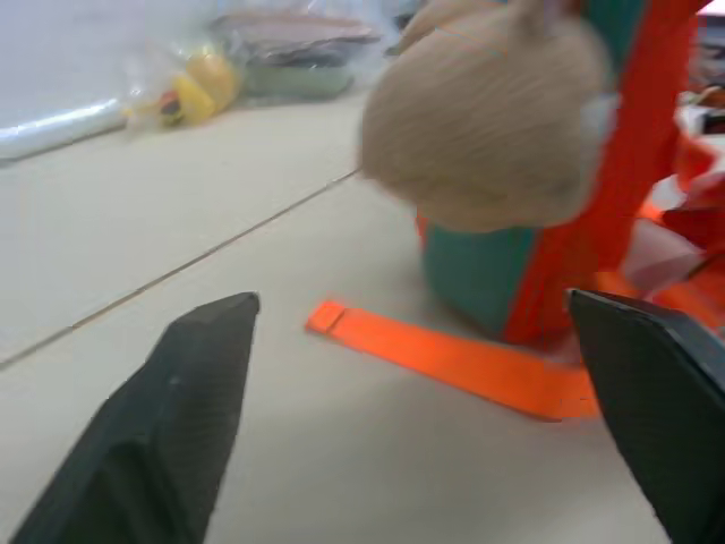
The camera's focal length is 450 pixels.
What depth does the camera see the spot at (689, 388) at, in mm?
63 mm.
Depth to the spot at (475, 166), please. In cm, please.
11.3 cm.
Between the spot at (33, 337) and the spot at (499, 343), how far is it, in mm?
216 mm.
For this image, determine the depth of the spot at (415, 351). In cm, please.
18.5 cm.
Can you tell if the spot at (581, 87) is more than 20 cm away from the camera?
No.
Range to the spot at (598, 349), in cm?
8.6 cm.
